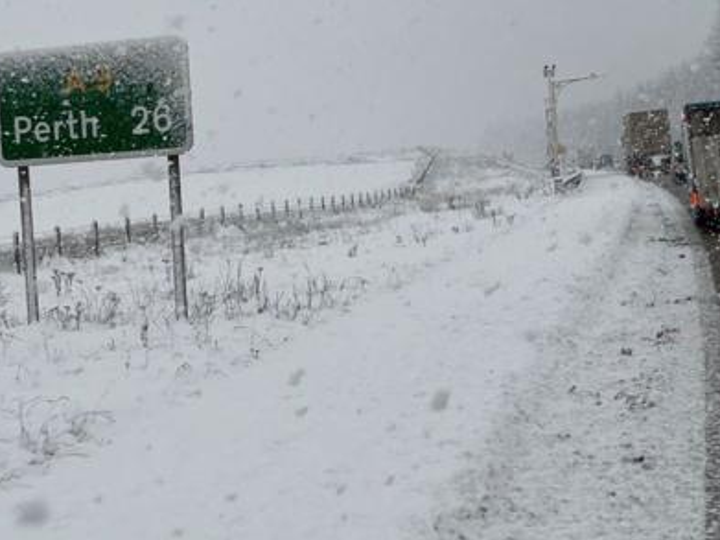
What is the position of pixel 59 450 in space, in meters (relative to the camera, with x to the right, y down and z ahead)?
(-2.25, 1.34, 6.33)

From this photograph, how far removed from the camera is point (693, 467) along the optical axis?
5512mm

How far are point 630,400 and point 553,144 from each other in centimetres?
4091

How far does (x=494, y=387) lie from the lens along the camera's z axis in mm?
7520

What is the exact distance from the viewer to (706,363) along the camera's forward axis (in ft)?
27.0

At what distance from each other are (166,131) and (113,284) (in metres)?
6.88

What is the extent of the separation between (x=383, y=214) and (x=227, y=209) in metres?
22.7

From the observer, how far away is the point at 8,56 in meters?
11.4

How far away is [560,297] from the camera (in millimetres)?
12012

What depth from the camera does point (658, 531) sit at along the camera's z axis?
178 inches

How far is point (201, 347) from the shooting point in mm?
9692

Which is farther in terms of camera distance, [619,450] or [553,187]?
[553,187]

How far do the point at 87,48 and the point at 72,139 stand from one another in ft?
4.14

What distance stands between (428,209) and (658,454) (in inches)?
1321

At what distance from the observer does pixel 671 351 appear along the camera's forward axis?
879 centimetres

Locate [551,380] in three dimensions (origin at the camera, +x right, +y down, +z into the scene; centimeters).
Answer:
(162, 95, 774)

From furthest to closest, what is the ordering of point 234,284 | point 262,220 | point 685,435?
point 262,220 > point 234,284 > point 685,435

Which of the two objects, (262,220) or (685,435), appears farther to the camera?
(262,220)

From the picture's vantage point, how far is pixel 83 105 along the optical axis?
11442 mm

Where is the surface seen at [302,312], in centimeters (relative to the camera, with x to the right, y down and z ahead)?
(-82, 57, 1192)

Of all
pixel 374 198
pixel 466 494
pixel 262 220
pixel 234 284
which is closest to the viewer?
pixel 466 494

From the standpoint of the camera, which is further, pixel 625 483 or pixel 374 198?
pixel 374 198

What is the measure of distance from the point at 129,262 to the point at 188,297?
10879 mm
